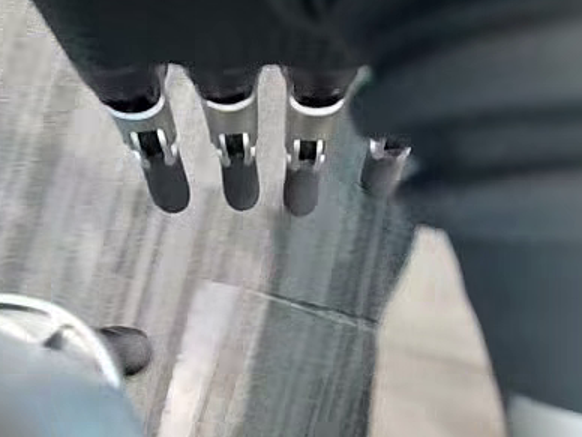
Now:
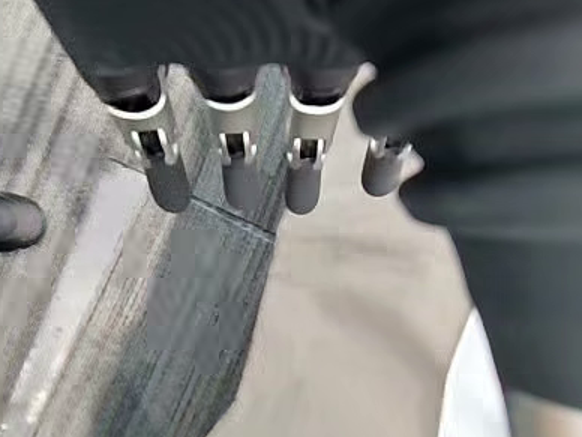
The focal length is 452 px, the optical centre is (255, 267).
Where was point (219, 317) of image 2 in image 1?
[318, 410]
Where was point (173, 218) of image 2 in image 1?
[262, 320]
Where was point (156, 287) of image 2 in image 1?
[255, 389]
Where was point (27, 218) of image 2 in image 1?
[135, 346]
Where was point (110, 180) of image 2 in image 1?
[202, 297]
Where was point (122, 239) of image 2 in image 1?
[217, 349]
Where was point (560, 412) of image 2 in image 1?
on the gripper
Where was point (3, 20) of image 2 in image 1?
[94, 172]
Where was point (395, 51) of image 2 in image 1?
on the gripper
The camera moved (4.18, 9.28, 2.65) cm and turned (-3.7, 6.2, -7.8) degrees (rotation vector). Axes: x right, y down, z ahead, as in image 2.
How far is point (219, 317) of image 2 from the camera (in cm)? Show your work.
In image 1: (318, 410)
Lens distortion: small
With the camera's turn undone = (318, 410) rotated by (3.7, -6.2, 7.8) degrees = (251, 381)
Shift in y = 381 - 317 = 64 px
Pixels from centre = 381 - 267 = 114 px
Depth = (focal length * move down - pixels from centre * move ahead) / shift = (452 * 9.28 - 114 * 2.65) / 64 = (4194.56 - 302.1) / 64 = 3892.46 / 64 = 60.8 cm
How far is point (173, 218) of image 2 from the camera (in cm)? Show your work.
In image 1: (262, 320)
Lens distortion: small
With the camera's turn undone = (262, 320) rotated by (3.7, -6.2, 7.8) degrees = (208, 288)
Shift in y = 288 - 218 = 70 px
Pixels from centre = 288 - 267 = 21 px
Depth = (focal length * move down - pixels from centre * move ahead) / shift = (452 * 9.28 - 21 * 2.65) / 70 = (4194.56 - 55.65) / 70 = 4138.91 / 70 = 59.1 cm
